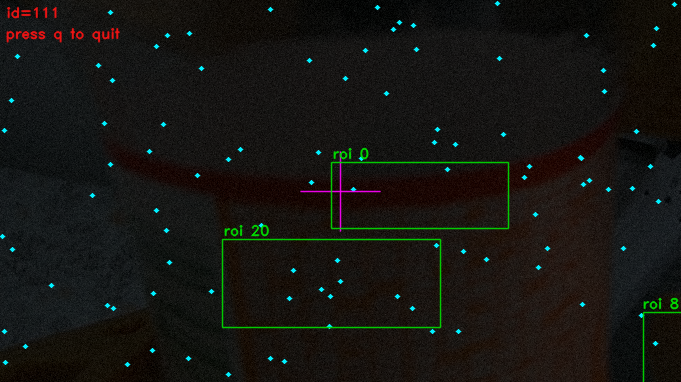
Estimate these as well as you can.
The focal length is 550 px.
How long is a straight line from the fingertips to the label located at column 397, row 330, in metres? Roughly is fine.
Distance is 0.05m.

